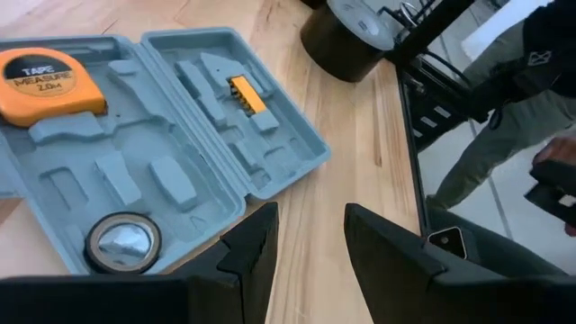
Q: Is the Euclidean distance from the gripper fingertips to the tape measure greater than 9 cm?
A: Yes
Q: left or right: which way should the tool case seen at 168,158 move to be centred horizontally in the shot?
A: Right
Q: The tool case seen at 168,158 stays where it is. Does the tape measure need to move up or down in the image to get there?
A: Down
